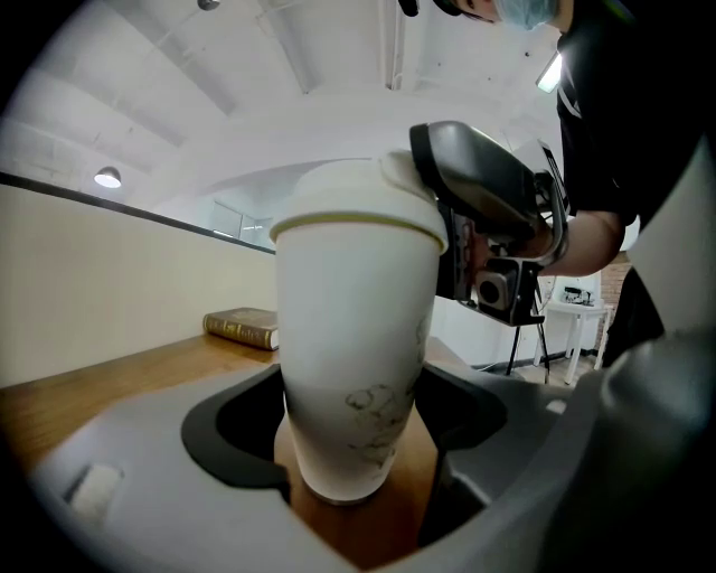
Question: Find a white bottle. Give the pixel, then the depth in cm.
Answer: (352, 337), 5 cm

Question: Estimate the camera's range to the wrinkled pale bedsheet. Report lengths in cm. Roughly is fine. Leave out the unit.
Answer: Not in the image

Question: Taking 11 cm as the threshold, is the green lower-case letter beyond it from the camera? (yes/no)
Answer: Green lower-case letter not visible

